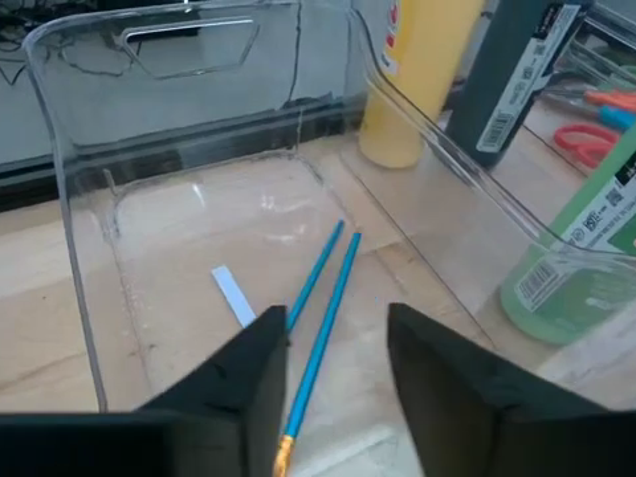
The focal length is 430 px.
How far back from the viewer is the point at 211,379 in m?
0.066

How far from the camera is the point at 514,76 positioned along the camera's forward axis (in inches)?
10.93

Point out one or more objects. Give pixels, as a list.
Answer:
- clear bin (77, 265)

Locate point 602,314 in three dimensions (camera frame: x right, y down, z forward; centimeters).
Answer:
(13.9, 3.7, 21.6)

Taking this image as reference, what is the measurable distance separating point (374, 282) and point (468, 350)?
184 millimetres

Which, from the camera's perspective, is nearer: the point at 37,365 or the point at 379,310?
the point at 37,365

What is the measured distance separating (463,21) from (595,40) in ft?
1.121

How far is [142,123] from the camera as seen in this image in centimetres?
26.6

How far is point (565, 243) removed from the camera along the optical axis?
182mm

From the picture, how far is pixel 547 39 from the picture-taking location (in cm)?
25.8

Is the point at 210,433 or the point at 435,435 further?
the point at 435,435

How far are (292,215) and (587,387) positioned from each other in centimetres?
19.5

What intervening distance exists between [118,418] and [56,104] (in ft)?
0.728

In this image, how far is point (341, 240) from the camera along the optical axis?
27.9cm

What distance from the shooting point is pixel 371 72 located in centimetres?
28.2

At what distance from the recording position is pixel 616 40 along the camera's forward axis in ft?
1.580

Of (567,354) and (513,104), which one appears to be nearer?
(567,354)

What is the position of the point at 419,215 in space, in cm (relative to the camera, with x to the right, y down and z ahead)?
(7.0, -1.6, 30.3)
